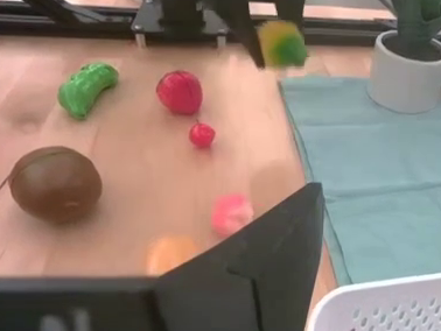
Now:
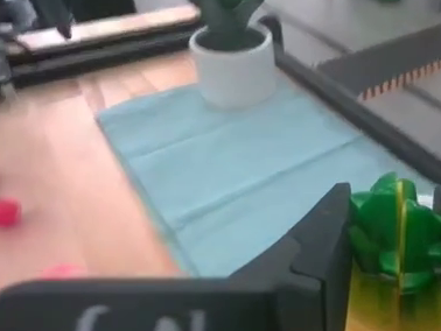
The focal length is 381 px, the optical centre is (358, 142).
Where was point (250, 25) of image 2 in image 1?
[434, 39]
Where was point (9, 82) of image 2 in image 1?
[225, 35]
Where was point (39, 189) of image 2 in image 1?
[228, 126]
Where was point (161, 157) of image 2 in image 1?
[326, 133]
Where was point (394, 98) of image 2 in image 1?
out of view
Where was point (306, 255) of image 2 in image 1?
on the gripper
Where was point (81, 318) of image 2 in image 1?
on the gripper
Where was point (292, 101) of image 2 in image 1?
out of view
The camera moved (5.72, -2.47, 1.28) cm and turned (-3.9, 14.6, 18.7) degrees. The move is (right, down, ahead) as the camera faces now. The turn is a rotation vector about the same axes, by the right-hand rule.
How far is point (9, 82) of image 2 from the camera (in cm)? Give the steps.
Match in image 1: (225, 35)
Lens distortion: too large to triangulate
Depth by eye ≈ 46.7 cm
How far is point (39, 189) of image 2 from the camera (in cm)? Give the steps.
Match in image 1: (228, 126)
Lens distortion: too large to triangulate
Depth by eye ≈ 35.6 cm
